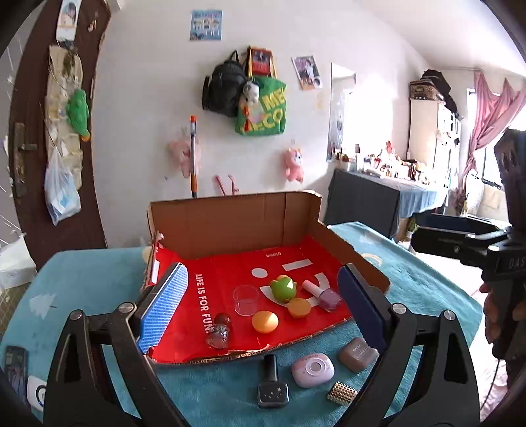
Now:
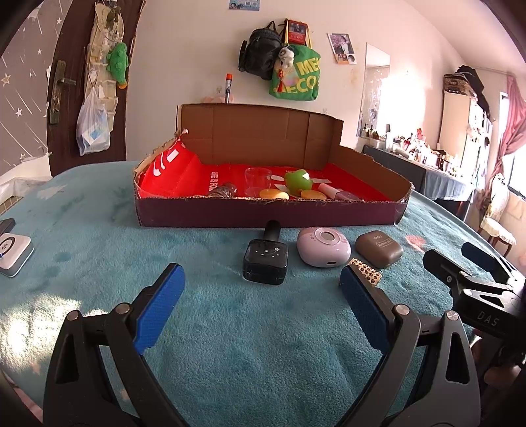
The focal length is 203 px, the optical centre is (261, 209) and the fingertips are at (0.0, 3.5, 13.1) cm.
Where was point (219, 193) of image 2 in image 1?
[218, 335]
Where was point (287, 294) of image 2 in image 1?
[291, 413]
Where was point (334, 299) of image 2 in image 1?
[323, 409]
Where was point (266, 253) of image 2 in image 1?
[272, 395]
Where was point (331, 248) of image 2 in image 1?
[319, 377]
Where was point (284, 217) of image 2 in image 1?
[277, 350]
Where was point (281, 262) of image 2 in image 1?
[284, 400]
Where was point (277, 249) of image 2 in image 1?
[279, 389]
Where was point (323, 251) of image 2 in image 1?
[313, 380]
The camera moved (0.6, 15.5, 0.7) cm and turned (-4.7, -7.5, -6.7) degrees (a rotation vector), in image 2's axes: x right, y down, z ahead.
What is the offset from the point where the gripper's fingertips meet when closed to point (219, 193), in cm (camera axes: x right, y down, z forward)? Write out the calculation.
Match in image 1: (218, 335)
Lens distortion: too large to triangulate
Depth ≈ 22.9 cm
Right of the camera = (x − centre x) × depth ÷ focal length = (219 − 261) × 22.9 ÷ 203 = -4.7 cm
Down from the camera = (y − centre y) × depth ÷ focal length = (193 − 209) × 22.9 ÷ 203 = -1.8 cm
From the fingertips = (right, down, depth) − fingertips = (-4.7, -1.8, 22.9) − (0.0, 3.5, 13.1) = (-4.7, -5.3, 9.8) cm
Between the fingers? no
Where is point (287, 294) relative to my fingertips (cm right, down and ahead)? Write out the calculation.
Match in image 1: (291, 413)
Lens distortion: too large to triangulate
Depth ≈ 14.3 cm
Right of the camera ≈ 2.0 cm
Down from the camera ≈ 6.4 cm
From the fingertips = (right, down, depth) − fingertips = (2.0, 6.4, 14.3) − (0.0, 3.5, 13.1) = (2.0, 2.9, 1.2) cm
Between the fingers? no
